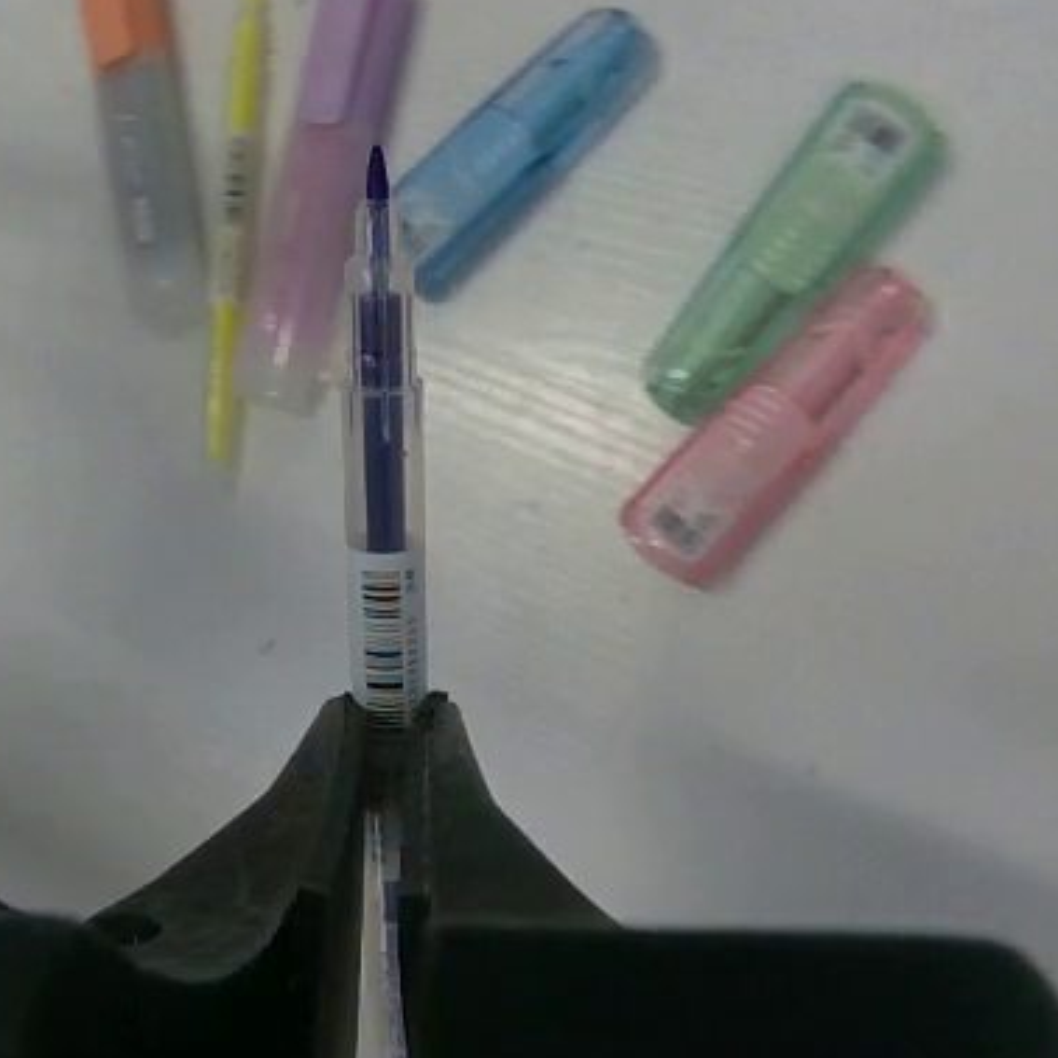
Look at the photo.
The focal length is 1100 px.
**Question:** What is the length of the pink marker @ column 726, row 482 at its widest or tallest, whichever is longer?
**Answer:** It comes to about 0.085m.

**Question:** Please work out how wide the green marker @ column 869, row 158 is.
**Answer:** Roughly 0.024m.

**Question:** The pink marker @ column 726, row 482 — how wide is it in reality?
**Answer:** Approximately 0.024m.

